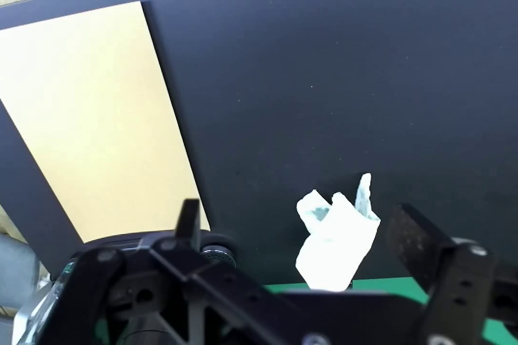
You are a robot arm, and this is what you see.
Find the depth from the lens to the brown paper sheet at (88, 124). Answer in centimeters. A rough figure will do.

64 centimeters

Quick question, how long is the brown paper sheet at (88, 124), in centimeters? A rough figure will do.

45 centimeters

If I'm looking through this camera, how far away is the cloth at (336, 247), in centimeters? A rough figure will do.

56 centimeters

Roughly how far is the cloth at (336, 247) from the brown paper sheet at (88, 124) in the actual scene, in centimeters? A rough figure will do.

48 centimeters

